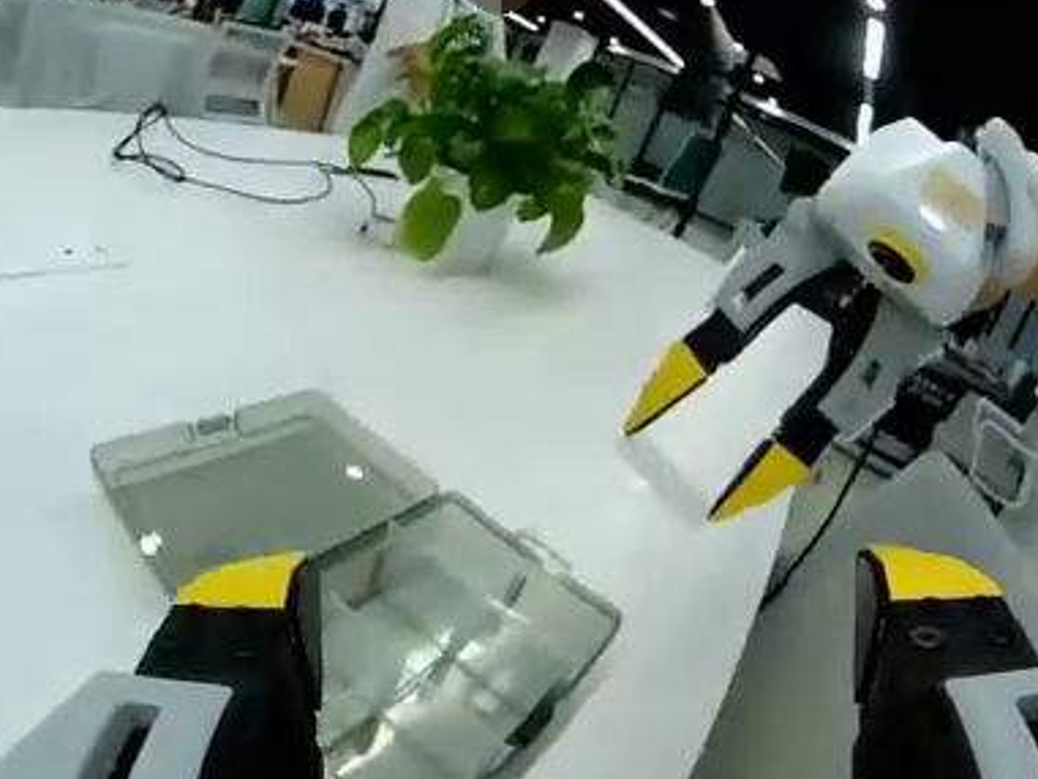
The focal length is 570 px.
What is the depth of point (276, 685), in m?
0.06
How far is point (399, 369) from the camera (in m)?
0.46
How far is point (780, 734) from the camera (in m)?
0.24
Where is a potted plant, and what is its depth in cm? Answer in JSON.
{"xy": [505, 145], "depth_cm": 65.0}
